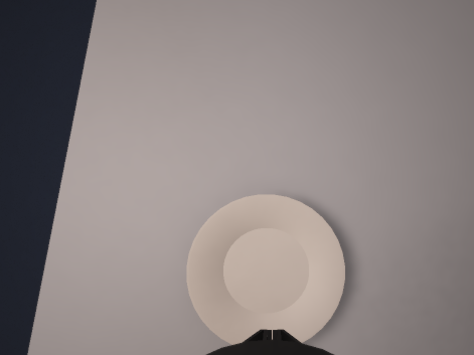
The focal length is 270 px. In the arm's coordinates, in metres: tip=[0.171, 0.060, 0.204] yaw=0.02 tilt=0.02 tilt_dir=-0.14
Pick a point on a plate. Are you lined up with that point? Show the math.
Plate: pixel (265, 269)
Spot straight below the gripper: (270, 266)
Error right in the picture ≈ -0.005 m
Error up in the picture ≈ -0.003 m
Picture right, in the arm's axes = (cos(yaw), sin(yaw)) = (cos(0.02), sin(0.02)) = (1.000, 0.020)
Picture up, in the arm's axes = (-sin(yaw), cos(yaw)) = (-0.020, 1.000)
Move = error right × picture right + error up × picture up = -0.005 × (1.000, 0.020) + (-0.003) × (-0.020, 1.000) = (-0.005, -0.003) m
Goal = tip + move = (0.171, 0.060) + (-0.005, -0.003) = (0.166, 0.057) m
Distance to move = √((-0.005)² + (-0.003)²) = 0.006 m
Lined up (within 0.02 m)? 0.006 < 0.02, so yes
